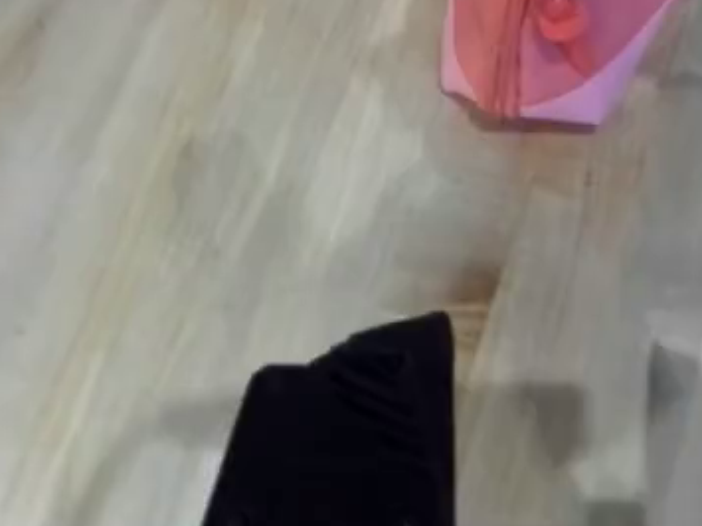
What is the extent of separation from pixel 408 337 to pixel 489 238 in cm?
14.4

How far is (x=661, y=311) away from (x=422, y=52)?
0.521ft

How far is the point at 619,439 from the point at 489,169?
129mm

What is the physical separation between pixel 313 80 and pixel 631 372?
0.190 meters

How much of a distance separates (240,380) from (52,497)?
0.083 m

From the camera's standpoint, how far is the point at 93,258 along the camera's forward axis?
1.045 feet

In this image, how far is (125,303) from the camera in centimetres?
31.3

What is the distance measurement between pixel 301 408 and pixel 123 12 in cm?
25.8

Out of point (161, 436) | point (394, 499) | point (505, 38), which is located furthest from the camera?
point (161, 436)

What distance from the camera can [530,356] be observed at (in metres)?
0.294

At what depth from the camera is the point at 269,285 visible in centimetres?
31.0

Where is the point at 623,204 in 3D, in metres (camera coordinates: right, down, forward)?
(0.121, -0.026, 0.308)

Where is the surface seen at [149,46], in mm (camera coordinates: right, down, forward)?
(-88, -97, 341)

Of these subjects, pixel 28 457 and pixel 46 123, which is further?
pixel 46 123

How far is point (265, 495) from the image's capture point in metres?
0.128

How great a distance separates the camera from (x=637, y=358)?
0.953 ft

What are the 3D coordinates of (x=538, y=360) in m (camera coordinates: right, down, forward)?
(0.079, 0.041, 0.293)

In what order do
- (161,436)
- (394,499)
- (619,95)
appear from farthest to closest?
(619,95), (161,436), (394,499)

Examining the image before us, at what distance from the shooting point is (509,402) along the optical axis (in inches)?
11.42

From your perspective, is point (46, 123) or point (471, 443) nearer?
point (471, 443)

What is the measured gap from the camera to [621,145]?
0.315 m

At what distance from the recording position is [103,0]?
0.348 m
